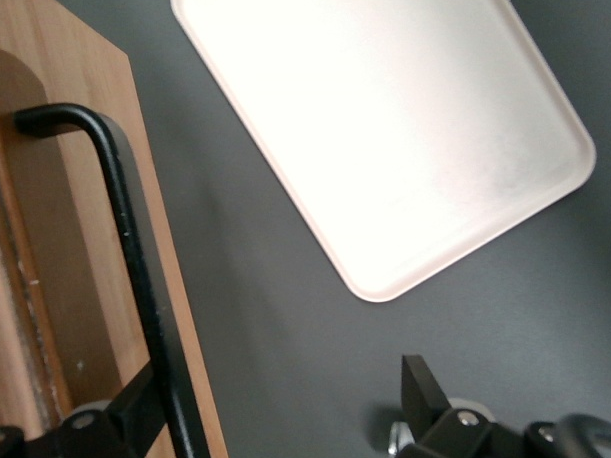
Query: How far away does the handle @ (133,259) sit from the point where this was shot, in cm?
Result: 12.5
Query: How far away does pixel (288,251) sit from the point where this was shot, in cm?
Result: 39.7
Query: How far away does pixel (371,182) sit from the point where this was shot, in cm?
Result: 38.3
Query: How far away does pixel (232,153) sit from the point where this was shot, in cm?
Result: 39.1
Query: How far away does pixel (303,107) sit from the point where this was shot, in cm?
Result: 38.0
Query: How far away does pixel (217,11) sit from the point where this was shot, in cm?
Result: 37.7
